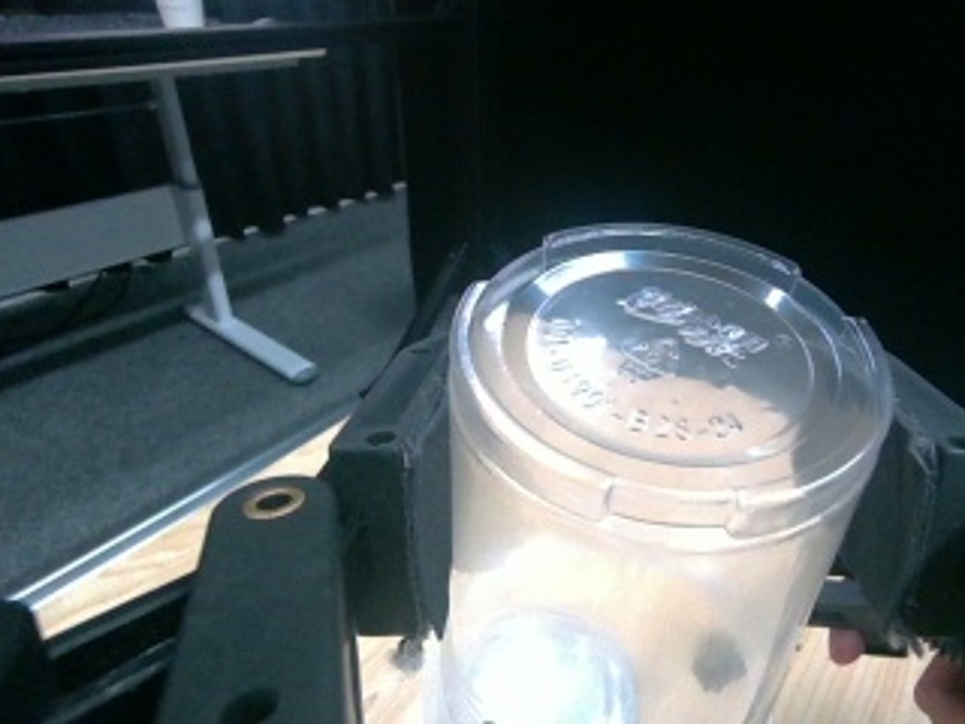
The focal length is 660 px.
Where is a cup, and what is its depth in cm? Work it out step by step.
Position in the image: (670, 384)
Endpoints: (452, 466), (858, 494)
Apparent span = √((858 − 452)² + (494 − 466)²) = 407 px
Real span ≈ 4.8 cm
Distance = focal length × real span / apparent span = 660 × 4.8 / 407 = 7.8 cm
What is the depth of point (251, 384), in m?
1.542
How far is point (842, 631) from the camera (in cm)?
23.6
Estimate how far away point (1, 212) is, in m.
1.581
